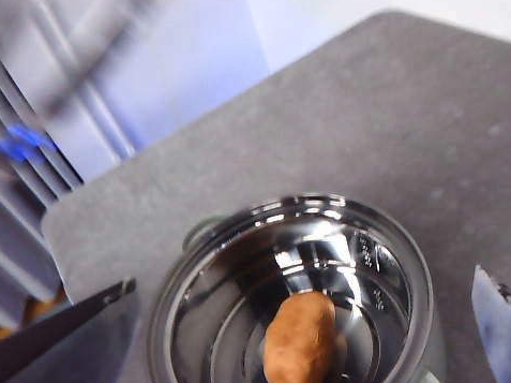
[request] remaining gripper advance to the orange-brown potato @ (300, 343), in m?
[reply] Approximately 0.213 meters
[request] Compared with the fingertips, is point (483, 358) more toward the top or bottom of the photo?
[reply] Bottom
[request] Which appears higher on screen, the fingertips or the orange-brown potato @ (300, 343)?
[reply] The fingertips
